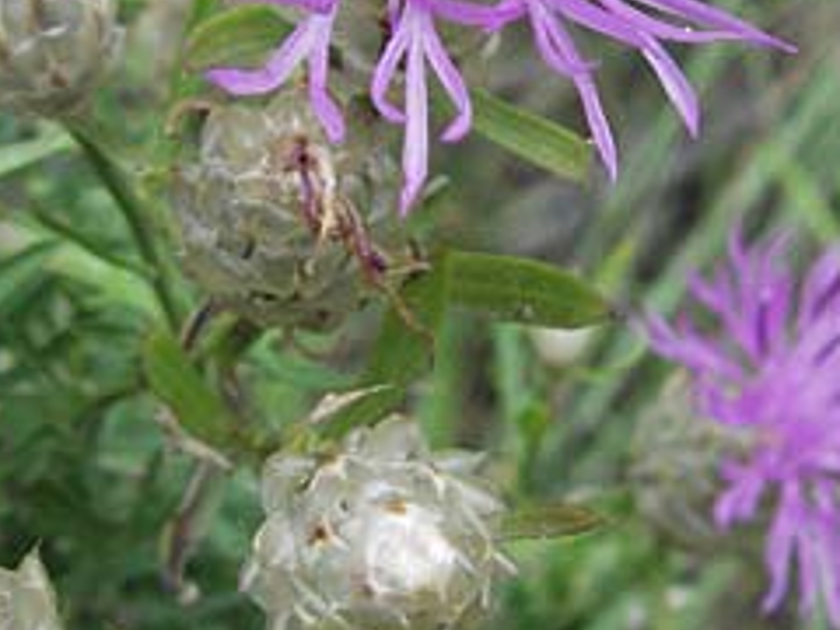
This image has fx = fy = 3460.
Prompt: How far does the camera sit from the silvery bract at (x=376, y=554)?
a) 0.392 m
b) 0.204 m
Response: b

